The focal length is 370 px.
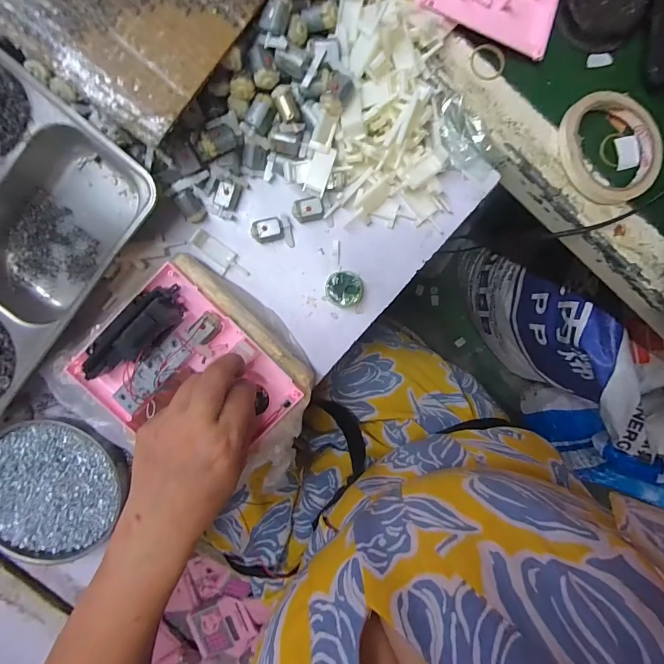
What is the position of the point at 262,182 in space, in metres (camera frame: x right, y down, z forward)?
(-0.064, -0.141, 0.339)

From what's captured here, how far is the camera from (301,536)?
1.363ft

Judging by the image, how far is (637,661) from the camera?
15.1 centimetres

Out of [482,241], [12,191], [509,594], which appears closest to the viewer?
[509,594]

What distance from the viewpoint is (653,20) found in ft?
1.039

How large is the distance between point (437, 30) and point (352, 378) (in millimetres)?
344

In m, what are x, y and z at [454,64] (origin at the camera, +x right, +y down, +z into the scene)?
(0.108, -0.236, 0.314)

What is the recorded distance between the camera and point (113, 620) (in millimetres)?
263

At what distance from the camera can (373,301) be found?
0.356 meters

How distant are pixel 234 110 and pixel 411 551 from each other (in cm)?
34.8

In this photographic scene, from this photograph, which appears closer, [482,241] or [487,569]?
[487,569]

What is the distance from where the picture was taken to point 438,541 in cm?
21.9

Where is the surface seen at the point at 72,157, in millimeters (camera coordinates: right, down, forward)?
(-220, -149, 308)

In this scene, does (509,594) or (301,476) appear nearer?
(509,594)

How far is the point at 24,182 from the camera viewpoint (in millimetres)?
300

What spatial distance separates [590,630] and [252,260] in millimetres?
330

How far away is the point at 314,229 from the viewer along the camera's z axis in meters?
0.344

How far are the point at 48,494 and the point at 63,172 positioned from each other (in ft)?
0.982

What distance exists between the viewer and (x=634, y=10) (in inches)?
12.23

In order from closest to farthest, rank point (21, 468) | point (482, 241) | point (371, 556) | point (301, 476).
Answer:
point (371, 556)
point (21, 468)
point (301, 476)
point (482, 241)

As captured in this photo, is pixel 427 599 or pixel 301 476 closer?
pixel 427 599

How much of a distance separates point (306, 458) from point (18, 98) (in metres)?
0.427

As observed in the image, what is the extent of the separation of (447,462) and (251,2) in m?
0.406
